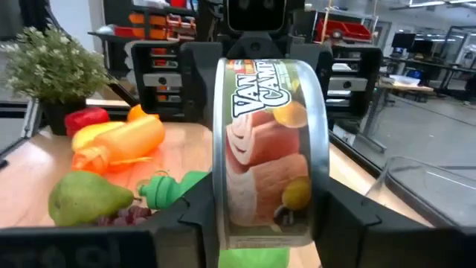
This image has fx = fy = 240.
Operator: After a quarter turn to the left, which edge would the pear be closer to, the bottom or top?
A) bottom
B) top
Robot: A) bottom
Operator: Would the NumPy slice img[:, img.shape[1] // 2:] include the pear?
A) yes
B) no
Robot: B) no
